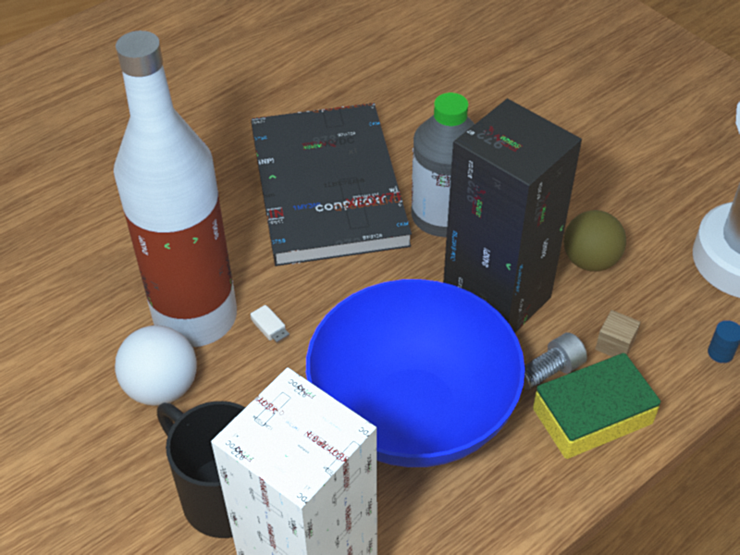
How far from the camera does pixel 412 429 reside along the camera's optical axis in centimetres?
88.3

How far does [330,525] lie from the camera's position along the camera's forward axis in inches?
25.76

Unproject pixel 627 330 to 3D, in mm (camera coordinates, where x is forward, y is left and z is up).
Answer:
(918, -222, -46)

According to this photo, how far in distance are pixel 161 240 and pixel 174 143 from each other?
0.284 ft

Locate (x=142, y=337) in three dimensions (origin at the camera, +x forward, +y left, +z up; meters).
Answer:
(0.869, 0.185, -0.049)

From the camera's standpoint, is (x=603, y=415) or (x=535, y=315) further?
(x=535, y=315)

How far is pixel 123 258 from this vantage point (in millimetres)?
1012

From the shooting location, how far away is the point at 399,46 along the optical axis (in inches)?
47.90

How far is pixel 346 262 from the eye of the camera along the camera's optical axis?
3.304ft

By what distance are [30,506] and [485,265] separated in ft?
1.361

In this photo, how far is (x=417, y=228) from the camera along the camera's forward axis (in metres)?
1.034

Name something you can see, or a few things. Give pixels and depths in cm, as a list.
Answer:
- plug [269, 325]: 94.7 cm
- bolt [555, 360]: 90.4 cm

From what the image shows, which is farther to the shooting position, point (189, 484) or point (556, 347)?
point (556, 347)

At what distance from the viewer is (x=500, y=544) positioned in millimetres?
820

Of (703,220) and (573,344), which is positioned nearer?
(573,344)

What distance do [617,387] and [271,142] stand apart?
1.427ft

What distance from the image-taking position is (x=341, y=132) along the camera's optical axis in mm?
1096

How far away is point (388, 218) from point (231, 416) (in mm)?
285
